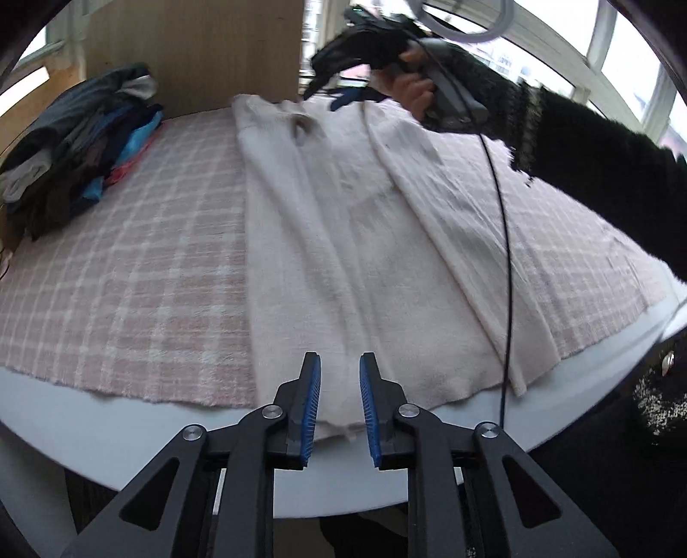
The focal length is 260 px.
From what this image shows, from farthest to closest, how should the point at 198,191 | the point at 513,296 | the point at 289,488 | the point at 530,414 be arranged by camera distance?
the point at 198,191
the point at 513,296
the point at 530,414
the point at 289,488

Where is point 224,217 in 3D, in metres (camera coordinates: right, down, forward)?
(-0.111, -0.071, 0.233)

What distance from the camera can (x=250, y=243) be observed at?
217 mm

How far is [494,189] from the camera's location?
0.317 meters

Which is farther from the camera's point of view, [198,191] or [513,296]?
[198,191]

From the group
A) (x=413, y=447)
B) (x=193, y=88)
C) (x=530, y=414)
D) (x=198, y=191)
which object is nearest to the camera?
(x=413, y=447)

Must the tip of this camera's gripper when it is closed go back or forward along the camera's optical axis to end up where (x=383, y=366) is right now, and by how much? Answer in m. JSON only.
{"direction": "forward", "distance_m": 0.042}

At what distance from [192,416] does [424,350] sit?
0.169 m

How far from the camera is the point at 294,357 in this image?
0.552 feet

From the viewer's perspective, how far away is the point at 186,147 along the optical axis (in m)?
0.312

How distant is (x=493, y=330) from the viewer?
188 mm

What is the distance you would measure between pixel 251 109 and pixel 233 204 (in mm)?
277

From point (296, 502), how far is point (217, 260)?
19.1 centimetres

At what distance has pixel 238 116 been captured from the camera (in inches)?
14.35

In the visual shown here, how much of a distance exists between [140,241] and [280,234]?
0.151m

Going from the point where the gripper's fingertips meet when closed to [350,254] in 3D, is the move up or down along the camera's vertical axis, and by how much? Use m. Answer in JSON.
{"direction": "up", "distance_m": 0.065}

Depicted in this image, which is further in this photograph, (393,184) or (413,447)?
(393,184)

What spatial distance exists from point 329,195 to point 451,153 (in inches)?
9.85

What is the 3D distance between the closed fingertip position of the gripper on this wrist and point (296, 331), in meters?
0.057

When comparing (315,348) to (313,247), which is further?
(313,247)

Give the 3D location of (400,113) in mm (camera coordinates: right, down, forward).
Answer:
(125, -357, 436)

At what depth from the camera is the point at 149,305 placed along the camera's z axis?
0.176 m

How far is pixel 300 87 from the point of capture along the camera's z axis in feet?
1.365

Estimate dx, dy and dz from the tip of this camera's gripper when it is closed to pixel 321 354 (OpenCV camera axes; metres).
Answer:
(-0.011, 0.008, 0.041)

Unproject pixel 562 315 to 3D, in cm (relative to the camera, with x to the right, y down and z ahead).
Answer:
(24.4, 2.8, 20.9)

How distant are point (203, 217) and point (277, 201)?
0.076 meters

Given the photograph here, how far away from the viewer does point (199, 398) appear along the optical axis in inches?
5.77
